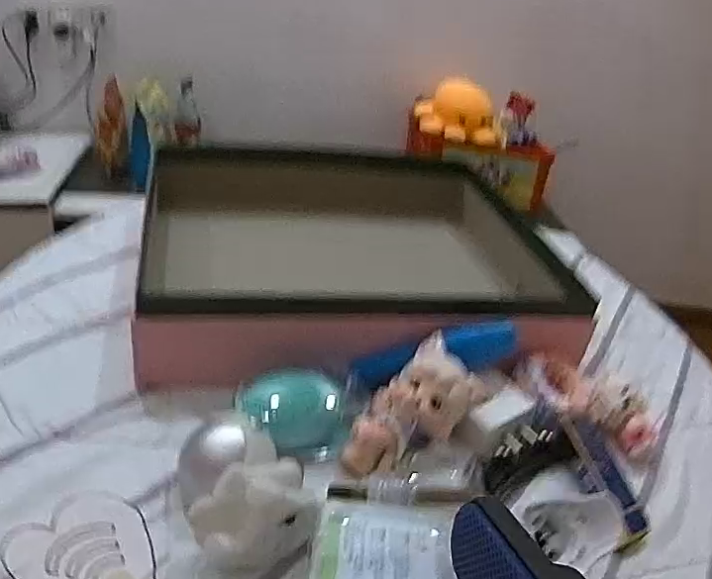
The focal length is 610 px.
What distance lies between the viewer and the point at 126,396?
299mm

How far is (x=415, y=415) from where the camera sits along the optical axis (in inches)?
11.48

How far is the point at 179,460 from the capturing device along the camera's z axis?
0.248m

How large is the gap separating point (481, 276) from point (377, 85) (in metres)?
1.103

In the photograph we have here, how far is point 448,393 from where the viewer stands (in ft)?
0.978

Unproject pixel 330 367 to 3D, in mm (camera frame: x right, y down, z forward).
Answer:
(-13, 41, 324)

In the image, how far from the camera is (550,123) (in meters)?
1.574

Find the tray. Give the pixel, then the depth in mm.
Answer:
(337,309), 319 mm

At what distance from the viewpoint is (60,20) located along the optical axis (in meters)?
1.228

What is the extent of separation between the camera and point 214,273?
1.358 feet

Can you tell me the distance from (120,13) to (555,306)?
4.268 ft

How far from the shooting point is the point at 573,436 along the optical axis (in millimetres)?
312

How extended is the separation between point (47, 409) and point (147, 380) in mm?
57

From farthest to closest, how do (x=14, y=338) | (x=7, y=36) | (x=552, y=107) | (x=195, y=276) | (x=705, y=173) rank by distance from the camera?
1. (x=705, y=173)
2. (x=552, y=107)
3. (x=7, y=36)
4. (x=195, y=276)
5. (x=14, y=338)

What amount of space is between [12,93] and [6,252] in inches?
18.24

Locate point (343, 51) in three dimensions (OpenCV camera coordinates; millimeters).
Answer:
(-8, -572, 1408)

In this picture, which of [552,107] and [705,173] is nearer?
[552,107]
